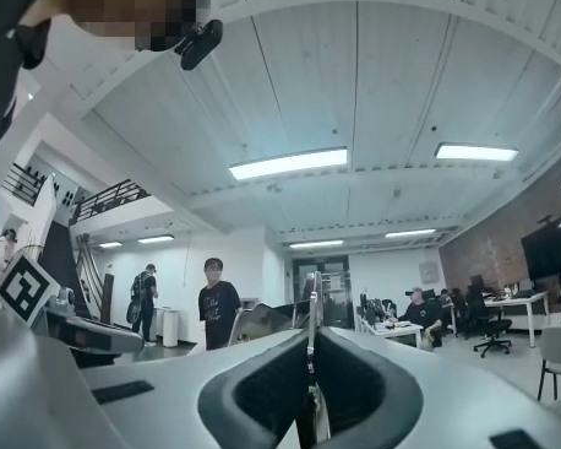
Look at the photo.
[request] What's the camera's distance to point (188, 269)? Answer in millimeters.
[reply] 4104 millimeters
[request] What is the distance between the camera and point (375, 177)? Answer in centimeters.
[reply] 231.3 centimeters
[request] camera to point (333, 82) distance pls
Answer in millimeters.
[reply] 1380 millimeters
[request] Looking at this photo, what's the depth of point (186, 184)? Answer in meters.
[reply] 2.842 meters
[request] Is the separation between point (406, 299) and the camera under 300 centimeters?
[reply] no
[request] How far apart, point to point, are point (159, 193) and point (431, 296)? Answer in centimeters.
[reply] 433.5 centimeters
